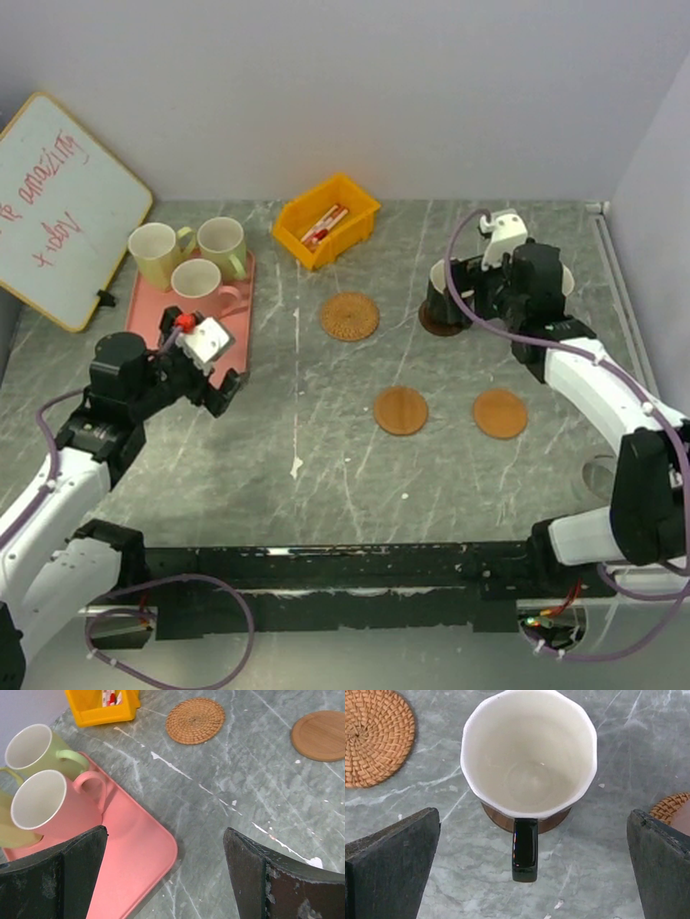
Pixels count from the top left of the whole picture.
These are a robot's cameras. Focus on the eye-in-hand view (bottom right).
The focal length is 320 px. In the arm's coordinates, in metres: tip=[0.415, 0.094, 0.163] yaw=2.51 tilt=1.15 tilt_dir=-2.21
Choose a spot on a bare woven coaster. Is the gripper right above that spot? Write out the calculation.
Bare woven coaster: at (358, 734)
Spot straight below the gripper: (533, 828)
Error right in the image ≈ -0.173 m
Error up in the image ≈ 0.100 m
Image right, in the arm's axes = (cos(yaw), sin(yaw)) = (cos(2.51), sin(2.51)) = (-0.807, 0.590)
Image up, in the arm's axes = (-sin(yaw), cos(yaw)) = (-0.590, -0.807)
Move = error right × image right + error up × image up = -0.173 × (-0.807, 0.590) + 0.100 × (-0.590, -0.807) = (0.081, -0.183) m
Target = tip + move = (0.415, 0.094) + (0.081, -0.183) = (0.496, -0.089) m
Distance to move = √(0.081² + (-0.183)²) = 0.200 m
Lined up (within 0.02 m)? 0.200 ≥ 0.02, so no
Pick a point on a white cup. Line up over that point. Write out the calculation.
White cup: at (529, 752)
Spot straight below the gripper: (533, 828)
Error right in the image ≈ -0.006 m
Error up in the image ≈ 0.076 m
Image right, in the arm's axes = (cos(yaw), sin(yaw)) = (cos(2.51), sin(2.51)) = (-0.807, 0.590)
Image up, in the arm's axes = (-sin(yaw), cos(yaw)) = (-0.590, -0.807)
Move = error right × image right + error up × image up = -0.006 × (-0.807, 0.590) + 0.076 × (-0.590, -0.807) = (-0.040, -0.065) m
Target = tip + move = (0.415, 0.094) + (-0.040, -0.065) = (0.375, 0.029) m
Distance to move = √((-0.040)² + (-0.065)²) = 0.076 m
Already lined up (within 0.02 m)? 0.076 ≥ 0.02, so no
